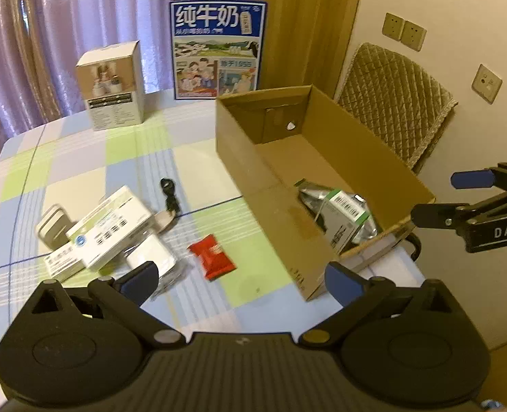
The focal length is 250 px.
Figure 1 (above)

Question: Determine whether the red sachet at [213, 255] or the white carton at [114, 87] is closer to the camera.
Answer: The red sachet sits closer.

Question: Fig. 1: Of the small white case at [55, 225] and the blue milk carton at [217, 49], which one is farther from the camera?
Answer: The blue milk carton is more distant.

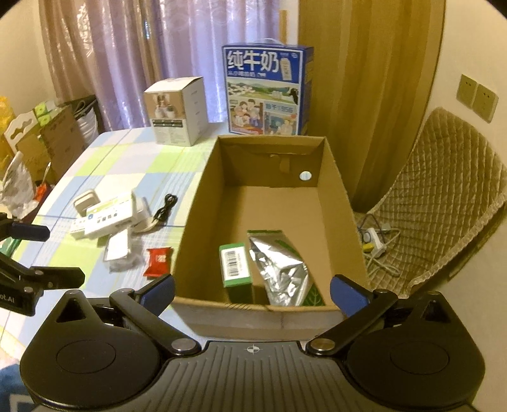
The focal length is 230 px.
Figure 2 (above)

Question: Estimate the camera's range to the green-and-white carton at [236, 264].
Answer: 26.0 centimeters, roughly.

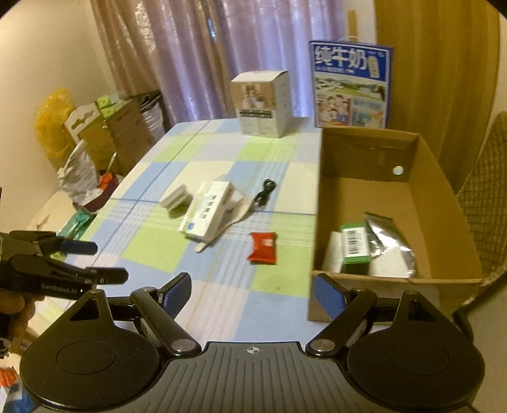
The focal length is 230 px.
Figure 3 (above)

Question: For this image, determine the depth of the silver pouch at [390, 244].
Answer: Around 31.3 centimeters.

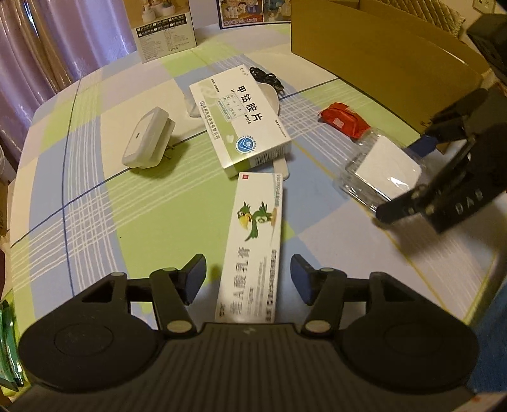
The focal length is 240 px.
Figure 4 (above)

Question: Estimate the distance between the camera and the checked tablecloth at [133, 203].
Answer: 22.8 centimeters, roughly.

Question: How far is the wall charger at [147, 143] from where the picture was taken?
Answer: The camera is 21.2 centimeters from the wall charger at [147, 143].

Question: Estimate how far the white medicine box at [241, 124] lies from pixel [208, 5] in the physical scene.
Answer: Best guess: 104.8 centimeters.

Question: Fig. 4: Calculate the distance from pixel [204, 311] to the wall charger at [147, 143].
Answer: It comes to 16.4 centimeters.

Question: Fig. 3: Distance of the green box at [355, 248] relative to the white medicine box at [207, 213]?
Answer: 27.7 centimeters or so.

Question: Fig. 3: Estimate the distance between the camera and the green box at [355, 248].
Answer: About 24.1 centimeters.

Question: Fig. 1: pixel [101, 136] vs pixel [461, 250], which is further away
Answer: Pixel [461, 250].

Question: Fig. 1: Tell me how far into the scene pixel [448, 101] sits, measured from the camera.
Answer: Depth: 53.8 centimeters.

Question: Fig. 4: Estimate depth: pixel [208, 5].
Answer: Around 80.4 centimeters.

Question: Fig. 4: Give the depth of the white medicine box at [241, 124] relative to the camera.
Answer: I'd say 22.5 centimeters.

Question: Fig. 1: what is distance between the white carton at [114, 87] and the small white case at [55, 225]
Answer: The distance is about 32.7 centimeters.

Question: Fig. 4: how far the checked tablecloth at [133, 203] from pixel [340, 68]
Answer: Somewhere around 35.9 centimeters.

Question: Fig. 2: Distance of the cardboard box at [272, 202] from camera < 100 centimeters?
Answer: yes

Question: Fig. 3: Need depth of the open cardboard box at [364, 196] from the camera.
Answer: Around 44.8 centimeters.

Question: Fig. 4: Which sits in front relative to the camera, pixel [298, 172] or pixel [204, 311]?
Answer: Pixel [204, 311].

